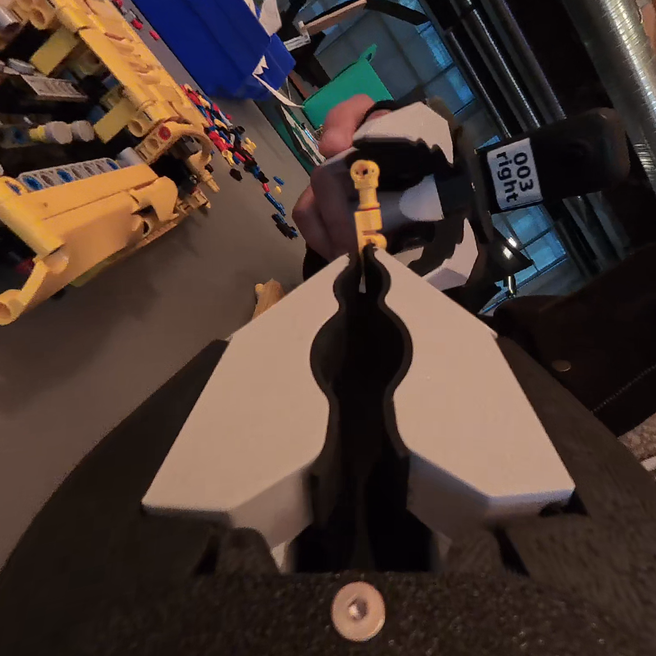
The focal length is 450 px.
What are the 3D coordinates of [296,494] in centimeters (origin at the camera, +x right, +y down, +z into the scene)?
(-0.4, 2.5, 7.1)

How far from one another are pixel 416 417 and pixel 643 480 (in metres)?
0.035

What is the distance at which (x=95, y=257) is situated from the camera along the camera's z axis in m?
0.148

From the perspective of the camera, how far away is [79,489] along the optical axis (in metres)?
0.072

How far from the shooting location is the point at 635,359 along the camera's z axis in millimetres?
316

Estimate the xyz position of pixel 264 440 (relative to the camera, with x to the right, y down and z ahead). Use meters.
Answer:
(-0.010, 0.018, 0.077)

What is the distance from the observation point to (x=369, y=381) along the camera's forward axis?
368mm

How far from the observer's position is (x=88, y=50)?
0.191 meters

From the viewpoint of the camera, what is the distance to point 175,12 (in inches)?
19.62

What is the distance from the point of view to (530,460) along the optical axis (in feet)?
0.228

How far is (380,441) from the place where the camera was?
30.9 cm

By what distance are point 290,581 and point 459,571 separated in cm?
2.1

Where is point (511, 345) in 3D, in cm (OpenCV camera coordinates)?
(3.9, 0.3, 9.1)

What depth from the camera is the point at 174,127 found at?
19.1cm

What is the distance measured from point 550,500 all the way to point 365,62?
5.148 ft
